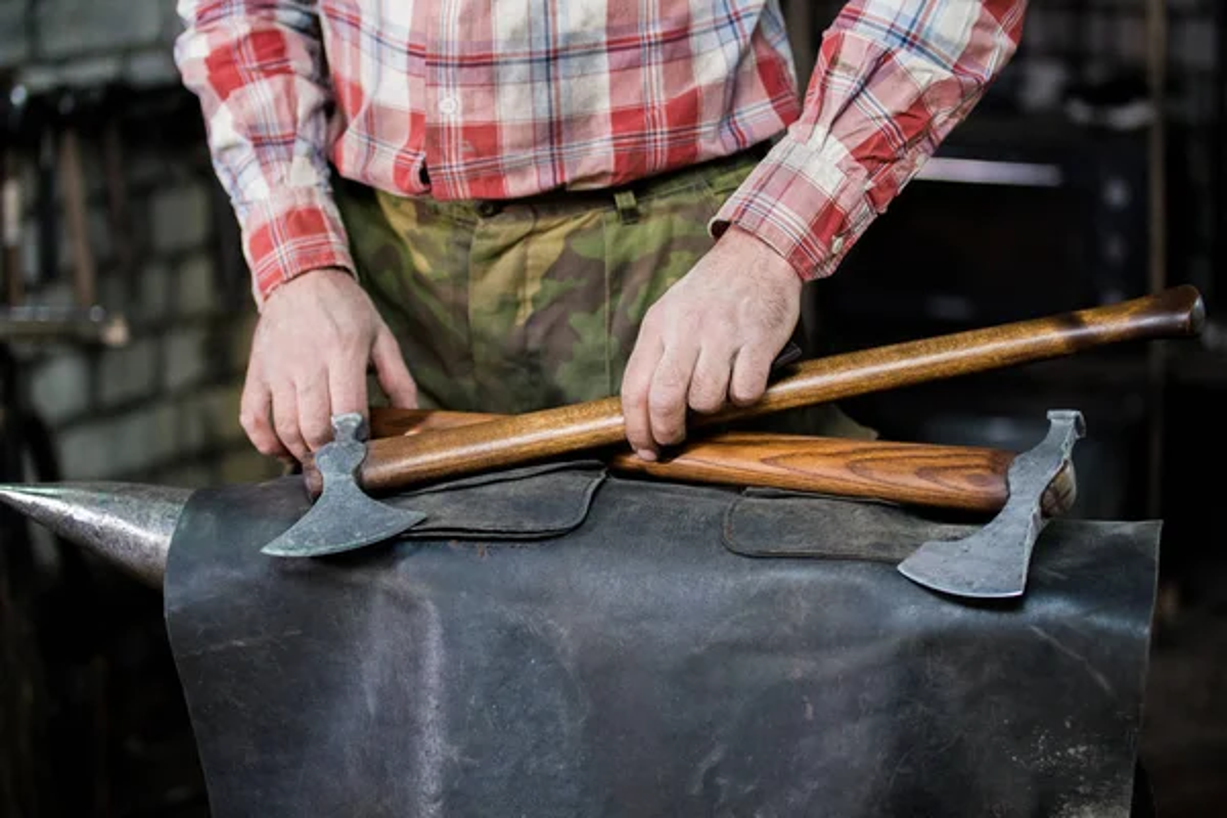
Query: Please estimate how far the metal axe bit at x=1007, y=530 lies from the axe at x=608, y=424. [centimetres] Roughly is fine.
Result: 28 centimetres
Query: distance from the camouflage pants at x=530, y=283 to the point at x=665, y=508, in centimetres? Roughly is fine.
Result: 28 centimetres
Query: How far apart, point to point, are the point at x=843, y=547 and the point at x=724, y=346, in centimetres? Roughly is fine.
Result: 17 centimetres
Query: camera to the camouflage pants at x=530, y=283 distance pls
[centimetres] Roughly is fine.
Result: 179 centimetres
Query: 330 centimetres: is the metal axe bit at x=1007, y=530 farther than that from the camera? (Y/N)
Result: N
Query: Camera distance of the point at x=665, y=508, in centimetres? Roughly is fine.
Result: 156 centimetres
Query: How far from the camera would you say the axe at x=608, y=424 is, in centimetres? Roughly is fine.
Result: 161 centimetres
